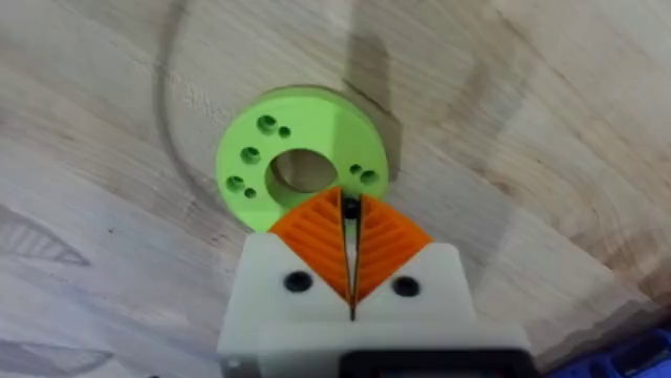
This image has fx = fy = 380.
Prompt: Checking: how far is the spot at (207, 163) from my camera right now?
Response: About 217 millimetres from the camera.

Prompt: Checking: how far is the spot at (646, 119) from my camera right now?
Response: About 196 millimetres from the camera.

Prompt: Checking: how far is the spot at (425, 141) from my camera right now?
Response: About 206 millimetres from the camera.

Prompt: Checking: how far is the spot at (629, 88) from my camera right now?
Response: About 189 millimetres from the camera.

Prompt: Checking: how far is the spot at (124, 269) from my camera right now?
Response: About 259 millimetres from the camera.

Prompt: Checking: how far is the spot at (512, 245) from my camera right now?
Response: About 238 millimetres from the camera.

